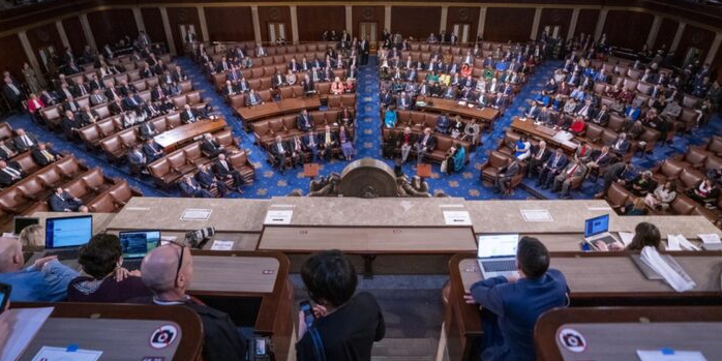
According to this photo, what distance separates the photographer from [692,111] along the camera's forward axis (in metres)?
12.4

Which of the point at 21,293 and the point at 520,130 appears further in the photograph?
the point at 520,130

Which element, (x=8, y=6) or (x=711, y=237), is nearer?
(x=711, y=237)

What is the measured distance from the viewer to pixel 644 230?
3.85 m

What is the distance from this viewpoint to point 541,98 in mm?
13729

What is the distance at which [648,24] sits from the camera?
18770 mm

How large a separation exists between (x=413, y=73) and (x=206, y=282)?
13243 millimetres

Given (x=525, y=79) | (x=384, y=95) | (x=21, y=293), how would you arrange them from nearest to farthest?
(x=21, y=293)
(x=384, y=95)
(x=525, y=79)

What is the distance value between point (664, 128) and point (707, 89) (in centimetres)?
440

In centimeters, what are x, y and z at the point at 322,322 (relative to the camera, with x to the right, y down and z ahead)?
(-21, 78, 218)

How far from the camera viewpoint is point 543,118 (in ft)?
40.2

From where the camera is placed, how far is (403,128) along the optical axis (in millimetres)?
12076

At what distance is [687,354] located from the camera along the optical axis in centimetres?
201

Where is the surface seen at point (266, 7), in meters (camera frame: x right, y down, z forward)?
(-4.74, -8.67, 20.17)

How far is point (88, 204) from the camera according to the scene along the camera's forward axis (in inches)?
326

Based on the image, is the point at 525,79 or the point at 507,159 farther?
the point at 525,79

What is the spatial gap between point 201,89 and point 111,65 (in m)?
3.66

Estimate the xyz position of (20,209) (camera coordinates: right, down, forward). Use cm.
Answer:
(-697, 59, 825)

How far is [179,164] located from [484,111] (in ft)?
30.7

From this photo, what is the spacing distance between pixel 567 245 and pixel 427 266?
1610 millimetres

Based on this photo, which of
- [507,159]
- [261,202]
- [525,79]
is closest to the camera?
[261,202]

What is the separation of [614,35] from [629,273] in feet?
69.5

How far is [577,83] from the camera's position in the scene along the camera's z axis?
14.7 metres
